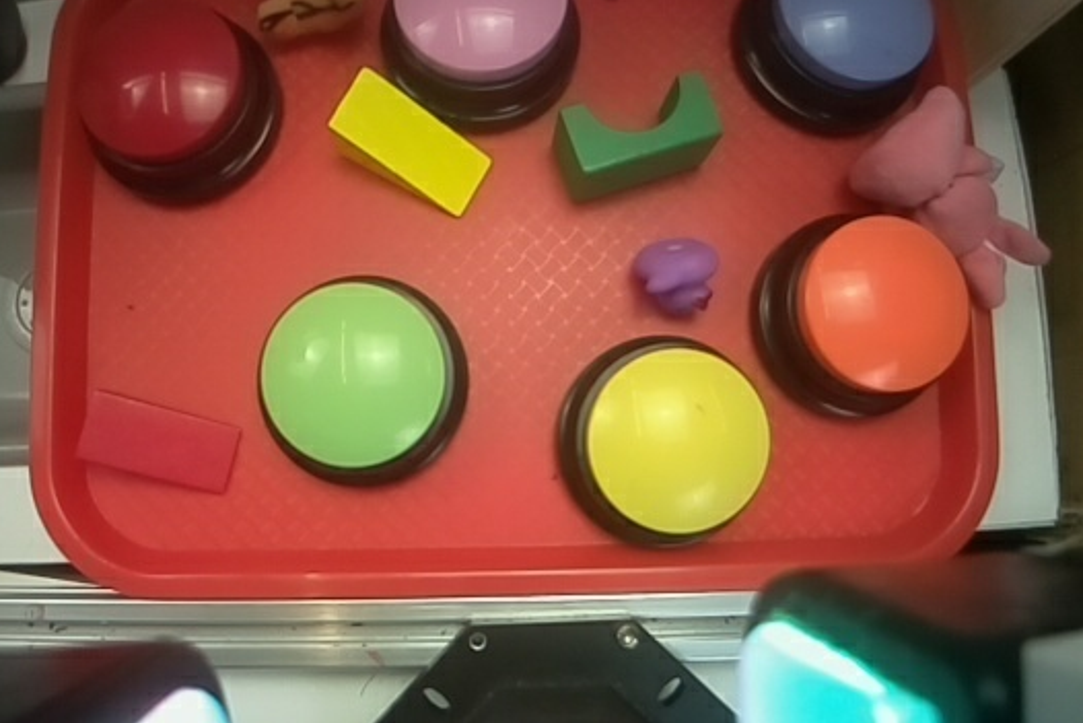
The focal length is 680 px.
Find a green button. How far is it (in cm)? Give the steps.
Location: (359, 373)
Edges: (350, 482), (373, 279)
Size in the image = √((373 - 350)² + (482 - 279)²) = 204 px
Real size ≈ 8.0 cm
Depth = focal length · real size / size in the image = 680 · 8.0 / 204 = 26.7 cm
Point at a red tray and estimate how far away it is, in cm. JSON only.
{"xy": [488, 542], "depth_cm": 28.8}
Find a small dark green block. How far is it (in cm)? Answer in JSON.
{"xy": [639, 143], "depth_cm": 26.4}
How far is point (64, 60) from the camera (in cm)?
28.6
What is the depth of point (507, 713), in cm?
24.4
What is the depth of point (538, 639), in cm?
27.0
